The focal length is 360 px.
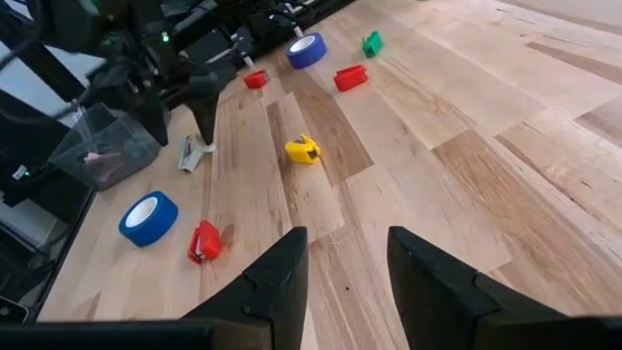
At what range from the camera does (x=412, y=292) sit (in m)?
0.084

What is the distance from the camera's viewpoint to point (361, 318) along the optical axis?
0.220 metres

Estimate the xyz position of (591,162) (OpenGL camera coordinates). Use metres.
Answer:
(0.175, 0.008, -0.219)

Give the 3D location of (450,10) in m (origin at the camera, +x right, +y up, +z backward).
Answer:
(0.178, 0.210, -0.455)

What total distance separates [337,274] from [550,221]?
0.448 feet

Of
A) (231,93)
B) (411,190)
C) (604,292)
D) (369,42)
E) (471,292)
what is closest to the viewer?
(471,292)

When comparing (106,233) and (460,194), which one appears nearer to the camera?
(460,194)

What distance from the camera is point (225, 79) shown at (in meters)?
0.428

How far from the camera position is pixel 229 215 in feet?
1.197

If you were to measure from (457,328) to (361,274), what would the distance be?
0.603 feet

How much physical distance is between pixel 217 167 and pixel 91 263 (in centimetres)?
18.7

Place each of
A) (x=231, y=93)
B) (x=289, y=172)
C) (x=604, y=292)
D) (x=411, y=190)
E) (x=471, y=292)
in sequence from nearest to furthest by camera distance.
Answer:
1. (x=471, y=292)
2. (x=604, y=292)
3. (x=411, y=190)
4. (x=289, y=172)
5. (x=231, y=93)

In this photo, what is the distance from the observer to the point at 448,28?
42.4 cm

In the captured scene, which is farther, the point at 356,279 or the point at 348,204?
the point at 348,204

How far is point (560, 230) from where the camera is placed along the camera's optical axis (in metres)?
0.200

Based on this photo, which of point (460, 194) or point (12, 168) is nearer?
point (460, 194)

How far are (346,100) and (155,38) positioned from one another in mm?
225

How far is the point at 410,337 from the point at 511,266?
0.143 metres

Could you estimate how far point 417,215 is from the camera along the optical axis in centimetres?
25.4

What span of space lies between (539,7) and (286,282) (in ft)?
1.416

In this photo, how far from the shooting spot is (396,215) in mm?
264

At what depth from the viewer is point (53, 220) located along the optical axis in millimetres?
3032

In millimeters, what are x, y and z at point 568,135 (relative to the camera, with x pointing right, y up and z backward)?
(176, 27, -241)
